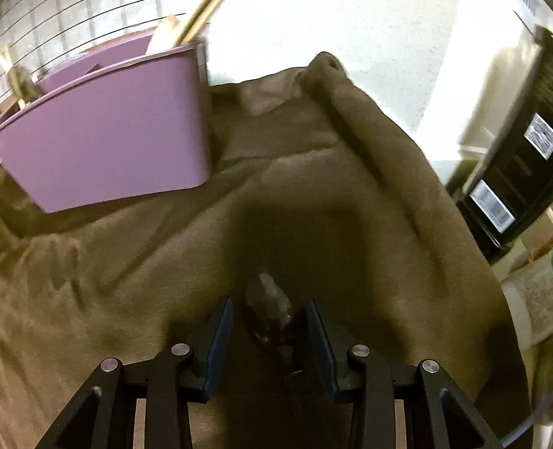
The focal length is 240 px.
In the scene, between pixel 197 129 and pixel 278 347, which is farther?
pixel 197 129

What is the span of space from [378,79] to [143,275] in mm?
238

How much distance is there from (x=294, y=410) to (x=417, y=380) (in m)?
0.062

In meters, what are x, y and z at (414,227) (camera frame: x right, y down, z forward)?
(0.086, 0.001, 0.134)

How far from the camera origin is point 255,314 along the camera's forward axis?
0.117 metres

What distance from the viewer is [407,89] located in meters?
0.143

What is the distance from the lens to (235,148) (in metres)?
0.195

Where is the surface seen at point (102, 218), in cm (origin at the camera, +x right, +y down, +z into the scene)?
(-13.1, -0.7, 14.8)

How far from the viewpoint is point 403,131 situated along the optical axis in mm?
138

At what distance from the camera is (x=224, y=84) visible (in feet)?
0.813

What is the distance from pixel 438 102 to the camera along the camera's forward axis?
0.124 m

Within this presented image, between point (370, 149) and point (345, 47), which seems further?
point (345, 47)

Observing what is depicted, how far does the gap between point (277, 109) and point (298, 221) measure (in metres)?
0.145

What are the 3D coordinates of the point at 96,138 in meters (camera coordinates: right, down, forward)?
(-0.109, -0.055, 0.111)

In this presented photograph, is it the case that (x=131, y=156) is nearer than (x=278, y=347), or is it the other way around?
(x=278, y=347)

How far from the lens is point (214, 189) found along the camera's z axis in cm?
16.8

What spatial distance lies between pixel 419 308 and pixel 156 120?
0.186 meters

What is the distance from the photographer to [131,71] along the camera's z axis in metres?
0.086

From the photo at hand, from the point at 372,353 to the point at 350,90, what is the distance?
0.171 metres

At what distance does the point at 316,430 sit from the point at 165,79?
19.0cm

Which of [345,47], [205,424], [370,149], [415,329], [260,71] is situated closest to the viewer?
[205,424]

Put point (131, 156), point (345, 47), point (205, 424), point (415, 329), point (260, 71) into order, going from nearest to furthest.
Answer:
point (205, 424) < point (415, 329) < point (131, 156) < point (345, 47) < point (260, 71)

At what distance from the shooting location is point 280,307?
11.8 centimetres
